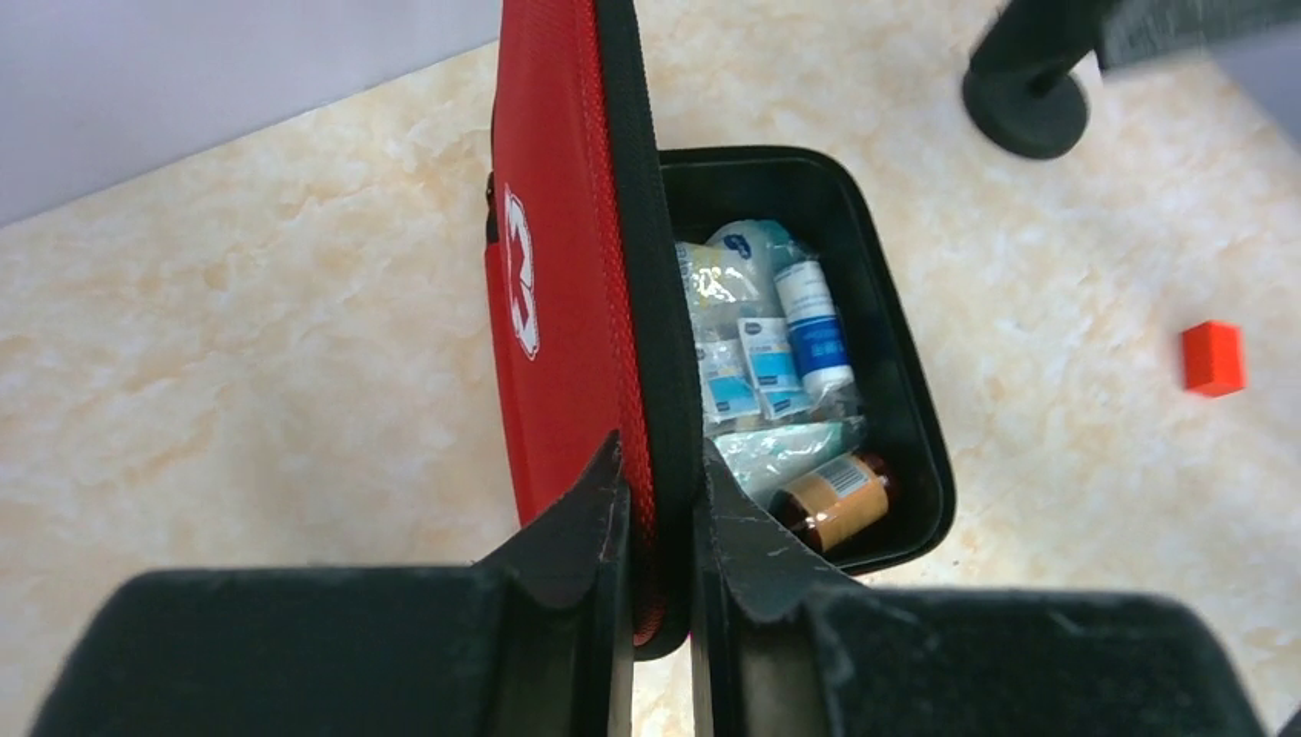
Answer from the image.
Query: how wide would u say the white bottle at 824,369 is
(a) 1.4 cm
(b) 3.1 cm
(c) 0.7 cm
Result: (b)
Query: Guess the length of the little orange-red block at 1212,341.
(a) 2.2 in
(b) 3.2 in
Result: (a)
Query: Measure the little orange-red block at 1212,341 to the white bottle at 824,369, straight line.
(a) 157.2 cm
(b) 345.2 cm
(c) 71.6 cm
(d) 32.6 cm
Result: (d)
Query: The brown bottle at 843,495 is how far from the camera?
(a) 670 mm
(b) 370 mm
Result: (b)
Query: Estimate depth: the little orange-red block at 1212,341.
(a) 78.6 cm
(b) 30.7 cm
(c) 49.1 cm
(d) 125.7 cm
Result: (c)
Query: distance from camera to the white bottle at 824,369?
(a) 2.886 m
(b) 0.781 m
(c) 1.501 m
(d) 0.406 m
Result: (d)
